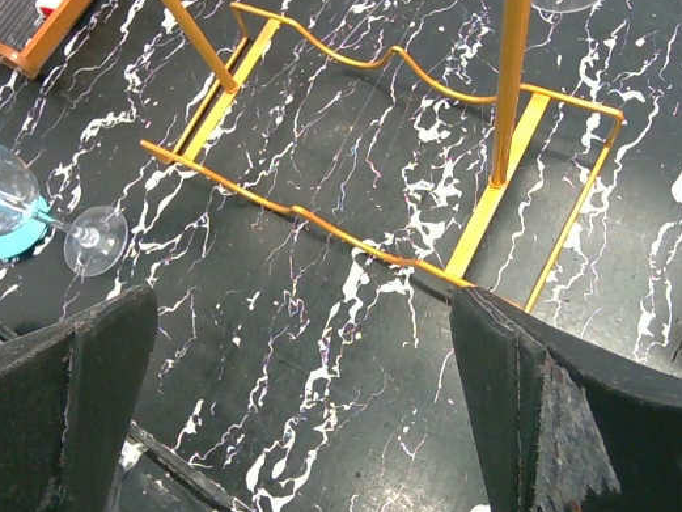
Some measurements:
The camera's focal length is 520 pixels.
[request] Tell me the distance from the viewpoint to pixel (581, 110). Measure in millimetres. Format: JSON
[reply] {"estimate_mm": 388}
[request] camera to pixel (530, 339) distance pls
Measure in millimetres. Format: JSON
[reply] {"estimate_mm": 101}
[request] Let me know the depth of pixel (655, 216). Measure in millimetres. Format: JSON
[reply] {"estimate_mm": 354}
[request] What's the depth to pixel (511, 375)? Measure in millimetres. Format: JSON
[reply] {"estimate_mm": 108}
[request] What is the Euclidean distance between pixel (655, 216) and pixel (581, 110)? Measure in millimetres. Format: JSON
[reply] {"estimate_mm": 96}
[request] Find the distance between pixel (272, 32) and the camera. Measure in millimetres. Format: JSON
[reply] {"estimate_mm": 431}
